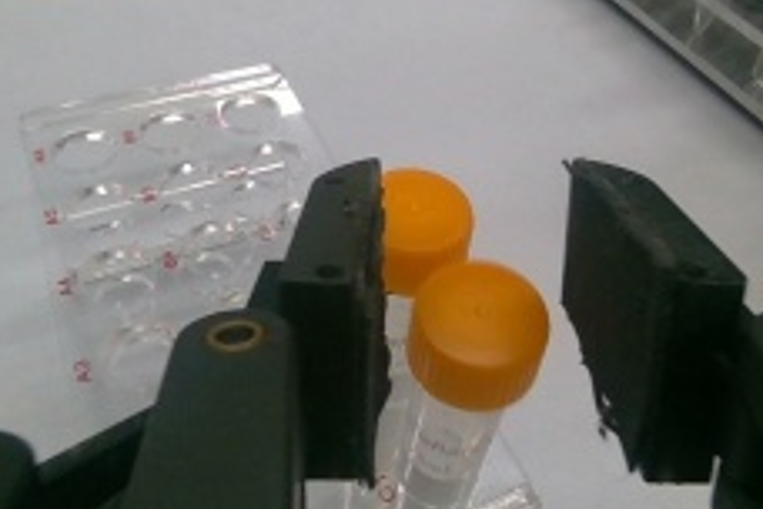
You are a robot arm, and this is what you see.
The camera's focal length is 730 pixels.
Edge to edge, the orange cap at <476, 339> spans 0.018 meters.
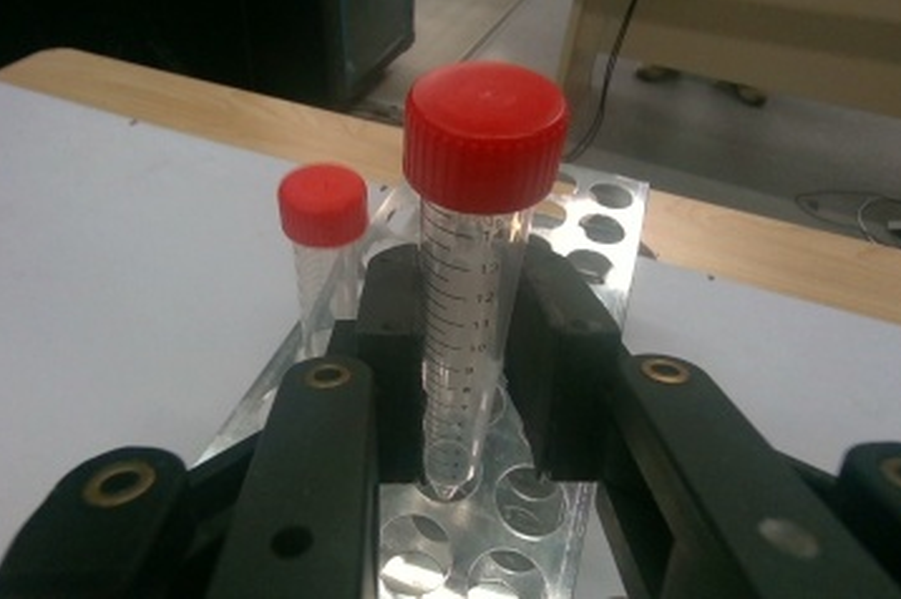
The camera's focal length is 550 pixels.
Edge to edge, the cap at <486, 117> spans 0.019 meters.
